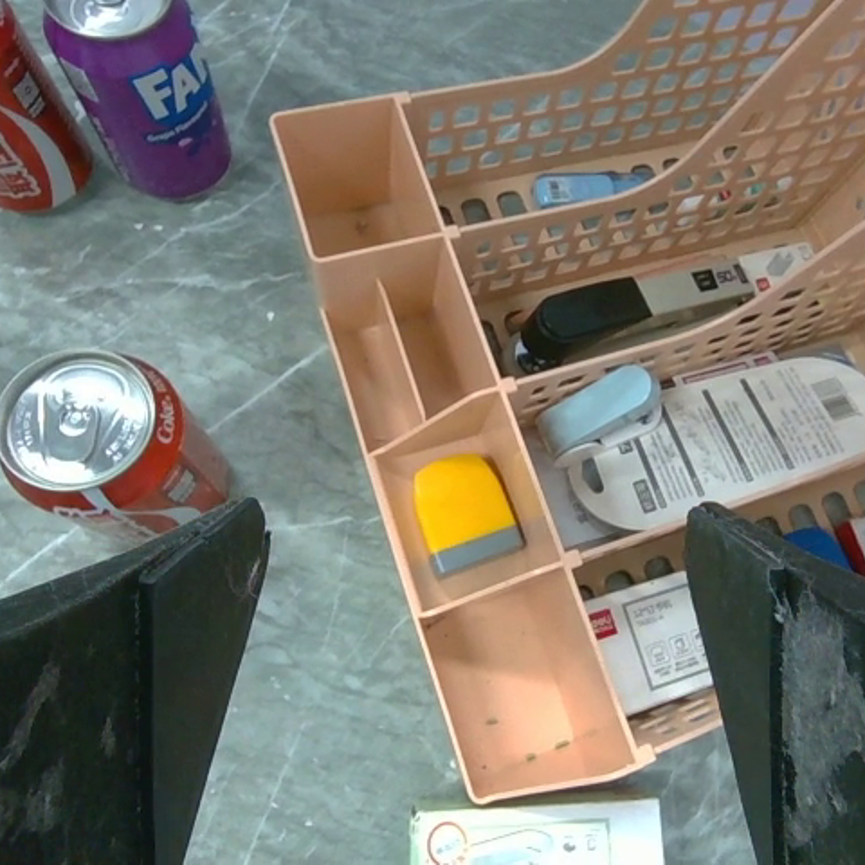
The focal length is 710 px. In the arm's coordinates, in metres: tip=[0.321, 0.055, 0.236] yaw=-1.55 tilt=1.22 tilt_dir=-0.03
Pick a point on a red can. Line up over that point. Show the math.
Red can: pixel (101, 446)
Going straight down, the gripper lands at: (432, 597)
Offset right in the picture: about -0.124 m
Offset up in the picture: about 0.042 m
Picture right, in the arm's axes = (cos(yaw), sin(yaw)) = (cos(-1.55), sin(-1.55)) = (0.021, -1.000)
Picture up, in the arm's axes = (-sin(yaw), cos(yaw)) = (1.000, 0.021)
Move = offset right * picture right + offset up * picture up = -0.124 * (0.021, -1.000) + 0.042 * (1.000, 0.021) = (0.039, 0.125) m
Goal = tip + move = (0.321, 0.055) + (0.039, 0.125) = (0.360, 0.180) m
Distance to move = sqrt(0.039^2 + 0.125^2) = 0.131 m
Lined up already (within 0.02 m)? 0.131 >= 0.02, so no
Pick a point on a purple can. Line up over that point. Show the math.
Purple can: pixel (130, 54)
Going straight down, the gripper lands at: (432, 597)
Offset right in the picture: about -0.148 m
Offset up in the picture: about 0.225 m
Picture right, in the arm's axes = (cos(yaw), sin(yaw)) = (cos(-1.55), sin(-1.55)) = (0.021, -1.000)
Picture up, in the arm's axes = (-sin(yaw), cos(yaw)) = (1.000, 0.021)
Move = offset right * picture right + offset up * picture up = -0.148 * (0.021, -1.000) + 0.225 * (1.000, 0.021) = (0.222, 0.153) m
Goal = tip + move = (0.321, 0.055) + (0.222, 0.153) = (0.543, 0.208) m
Distance to move = sqrt(0.222^2 + 0.153^2) = 0.270 m
Lined up already (within 0.02 m)? 0.270 >= 0.02, so no
